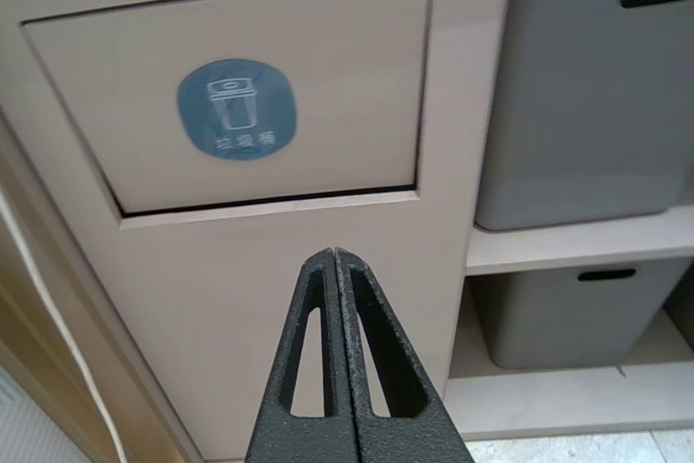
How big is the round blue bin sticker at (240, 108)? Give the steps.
True size ≈ 9.5 cm
Edge pixels: (181, 119), (293, 100)
Size in the image = √((293 − 181)² + (119 − 100)²) = 114 px
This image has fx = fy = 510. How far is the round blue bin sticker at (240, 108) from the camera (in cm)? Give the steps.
Distance = focal length × true size ÷ size in the image = 510 × 9.5 ÷ 114 = 42.5 cm
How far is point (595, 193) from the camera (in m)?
0.550
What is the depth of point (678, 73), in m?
0.447
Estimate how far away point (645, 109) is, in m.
0.473
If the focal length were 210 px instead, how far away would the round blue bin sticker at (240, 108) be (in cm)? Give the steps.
Distance = focal length × true size ÷ size in the image = 210 × 9.5 ÷ 114 = 17.5 cm
